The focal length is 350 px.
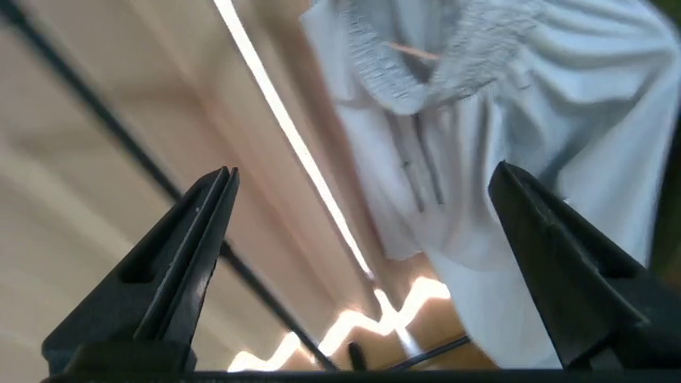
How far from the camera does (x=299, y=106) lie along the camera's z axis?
1.861ft

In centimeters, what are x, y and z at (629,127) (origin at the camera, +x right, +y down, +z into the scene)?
(16.1, -3.7, 18.5)

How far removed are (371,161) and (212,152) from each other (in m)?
0.311

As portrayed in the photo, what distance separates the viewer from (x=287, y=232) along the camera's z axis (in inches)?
33.47

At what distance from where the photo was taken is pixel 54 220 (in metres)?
0.637

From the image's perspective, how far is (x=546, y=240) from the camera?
0.113 meters

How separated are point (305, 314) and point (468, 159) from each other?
0.872m

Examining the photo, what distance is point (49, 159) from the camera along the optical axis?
1.831ft

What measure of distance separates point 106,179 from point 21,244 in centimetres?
22.9

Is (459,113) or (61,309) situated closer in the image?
(459,113)

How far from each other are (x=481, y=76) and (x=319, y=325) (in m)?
1.005

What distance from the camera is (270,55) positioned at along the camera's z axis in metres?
0.511

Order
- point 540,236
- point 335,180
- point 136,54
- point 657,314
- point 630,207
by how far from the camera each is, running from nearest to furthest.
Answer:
point 657,314 → point 540,236 → point 630,207 → point 136,54 → point 335,180

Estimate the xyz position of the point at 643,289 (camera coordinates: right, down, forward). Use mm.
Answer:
(82, 25, 90)

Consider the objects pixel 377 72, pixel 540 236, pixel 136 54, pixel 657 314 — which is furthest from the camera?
pixel 136 54

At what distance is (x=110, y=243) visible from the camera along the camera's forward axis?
0.701 metres

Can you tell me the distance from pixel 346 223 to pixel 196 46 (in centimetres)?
45.0

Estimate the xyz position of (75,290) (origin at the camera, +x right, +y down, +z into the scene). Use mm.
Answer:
(-571, 213, 754)

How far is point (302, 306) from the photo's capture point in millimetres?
1003

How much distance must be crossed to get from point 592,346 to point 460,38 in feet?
0.573

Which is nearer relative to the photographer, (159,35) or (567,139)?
(567,139)

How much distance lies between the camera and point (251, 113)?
59.3cm

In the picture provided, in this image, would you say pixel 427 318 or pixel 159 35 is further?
pixel 427 318
